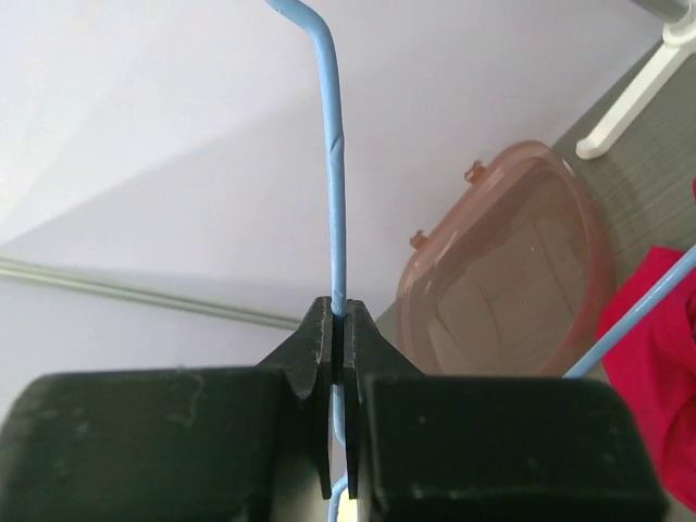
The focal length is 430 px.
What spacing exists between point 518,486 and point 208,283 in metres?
1.02

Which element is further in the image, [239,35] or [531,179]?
[531,179]

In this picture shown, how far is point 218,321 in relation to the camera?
3.447ft

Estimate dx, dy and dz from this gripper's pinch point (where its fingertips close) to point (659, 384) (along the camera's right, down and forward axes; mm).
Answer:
(296, 99, 250)

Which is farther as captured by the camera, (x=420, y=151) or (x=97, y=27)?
(x=420, y=151)

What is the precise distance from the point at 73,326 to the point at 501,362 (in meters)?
0.86

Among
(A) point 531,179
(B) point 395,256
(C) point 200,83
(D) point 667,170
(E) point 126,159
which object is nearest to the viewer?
(D) point 667,170

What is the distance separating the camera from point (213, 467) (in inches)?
1.32

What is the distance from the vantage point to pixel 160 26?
544 mm

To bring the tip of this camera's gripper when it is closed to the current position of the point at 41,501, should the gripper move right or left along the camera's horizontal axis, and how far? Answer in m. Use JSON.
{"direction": "left", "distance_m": 0.018}

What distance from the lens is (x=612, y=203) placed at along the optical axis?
572mm

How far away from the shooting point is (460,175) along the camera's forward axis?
2.481ft

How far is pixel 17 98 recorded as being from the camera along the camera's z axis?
0.62 meters

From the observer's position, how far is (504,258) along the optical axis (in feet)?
2.42

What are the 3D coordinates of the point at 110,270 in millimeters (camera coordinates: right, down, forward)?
(-531, 22, 938)

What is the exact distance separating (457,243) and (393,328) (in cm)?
34.9

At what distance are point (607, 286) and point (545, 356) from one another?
0.17 metres

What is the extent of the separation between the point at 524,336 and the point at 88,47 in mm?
744

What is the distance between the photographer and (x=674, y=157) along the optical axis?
0.51 meters

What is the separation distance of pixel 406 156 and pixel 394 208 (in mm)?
124

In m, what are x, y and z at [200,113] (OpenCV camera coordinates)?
(-0.227, -0.223, 0.644)

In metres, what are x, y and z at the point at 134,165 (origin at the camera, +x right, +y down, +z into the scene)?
(-0.366, -0.161, 0.719)

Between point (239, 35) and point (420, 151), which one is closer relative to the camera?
point (239, 35)

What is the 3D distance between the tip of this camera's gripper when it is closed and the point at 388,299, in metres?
0.93

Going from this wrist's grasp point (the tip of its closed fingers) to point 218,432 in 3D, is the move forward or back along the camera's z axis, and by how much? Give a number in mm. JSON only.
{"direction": "back", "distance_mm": 115}

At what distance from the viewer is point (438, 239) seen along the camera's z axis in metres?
0.78

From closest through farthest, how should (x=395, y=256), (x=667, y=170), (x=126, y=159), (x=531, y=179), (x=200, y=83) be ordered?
1. (x=667, y=170)
2. (x=200, y=83)
3. (x=531, y=179)
4. (x=126, y=159)
5. (x=395, y=256)
